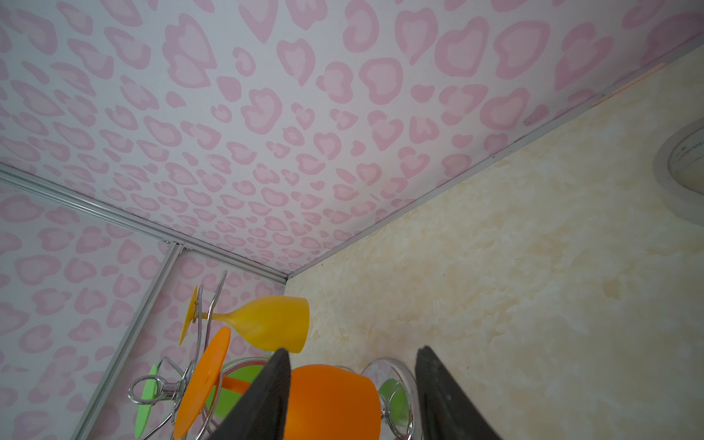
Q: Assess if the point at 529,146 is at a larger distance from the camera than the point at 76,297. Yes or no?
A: no
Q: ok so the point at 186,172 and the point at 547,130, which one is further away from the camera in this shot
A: the point at 186,172
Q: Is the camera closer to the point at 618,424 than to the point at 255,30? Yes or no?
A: yes
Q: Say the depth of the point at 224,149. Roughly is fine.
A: 55 centimeters
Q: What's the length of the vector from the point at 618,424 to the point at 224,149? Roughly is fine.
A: 70 centimeters
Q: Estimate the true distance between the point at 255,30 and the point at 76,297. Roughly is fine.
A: 79 centimeters
